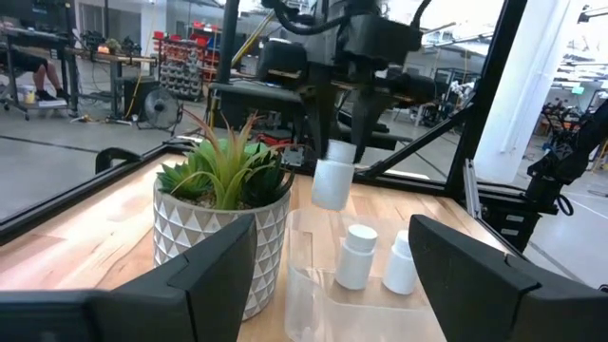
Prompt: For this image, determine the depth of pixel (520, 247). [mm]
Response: 889

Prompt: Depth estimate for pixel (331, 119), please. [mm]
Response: 313

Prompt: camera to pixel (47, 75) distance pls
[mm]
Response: 3448

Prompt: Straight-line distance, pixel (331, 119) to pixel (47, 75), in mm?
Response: 4439

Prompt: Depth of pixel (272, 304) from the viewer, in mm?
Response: 339

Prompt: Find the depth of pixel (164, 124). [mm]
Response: 3820

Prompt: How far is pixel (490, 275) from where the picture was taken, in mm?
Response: 66

